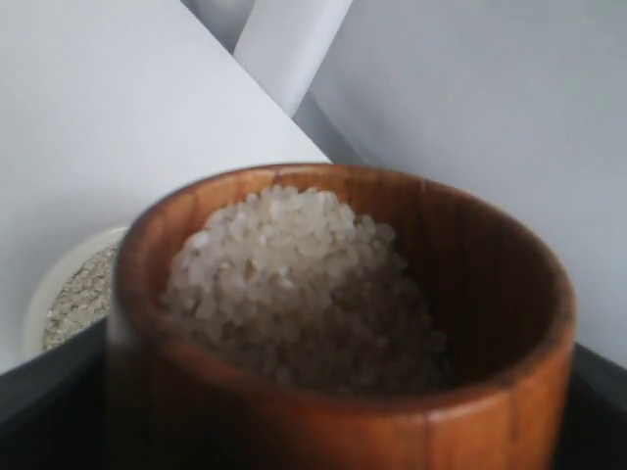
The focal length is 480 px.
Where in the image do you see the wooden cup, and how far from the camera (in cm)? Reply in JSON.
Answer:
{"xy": [294, 431], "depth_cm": 5.6}

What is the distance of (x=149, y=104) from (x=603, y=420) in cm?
39.5

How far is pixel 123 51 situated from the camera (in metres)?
0.422

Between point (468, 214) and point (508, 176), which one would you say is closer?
point (468, 214)

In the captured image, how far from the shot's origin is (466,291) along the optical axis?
0.106m

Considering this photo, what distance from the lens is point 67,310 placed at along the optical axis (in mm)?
255

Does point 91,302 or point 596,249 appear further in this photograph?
point 596,249

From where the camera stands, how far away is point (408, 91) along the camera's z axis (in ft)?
1.396

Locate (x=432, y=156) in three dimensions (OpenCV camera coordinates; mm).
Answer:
(111, -55, 446)

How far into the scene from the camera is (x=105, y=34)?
42.5 centimetres

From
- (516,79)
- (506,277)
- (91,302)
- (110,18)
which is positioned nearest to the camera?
(506,277)

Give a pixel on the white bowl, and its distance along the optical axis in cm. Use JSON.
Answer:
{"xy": [70, 294], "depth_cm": 25.8}

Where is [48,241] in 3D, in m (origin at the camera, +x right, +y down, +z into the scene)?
(-0.172, 0.017, 0.317)

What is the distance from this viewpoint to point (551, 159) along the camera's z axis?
0.361 m

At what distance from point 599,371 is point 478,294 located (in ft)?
0.093

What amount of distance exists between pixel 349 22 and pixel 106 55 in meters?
0.210

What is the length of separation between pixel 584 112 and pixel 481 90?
7.7 centimetres

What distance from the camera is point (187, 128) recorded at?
1.320ft

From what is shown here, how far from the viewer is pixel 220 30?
479 millimetres
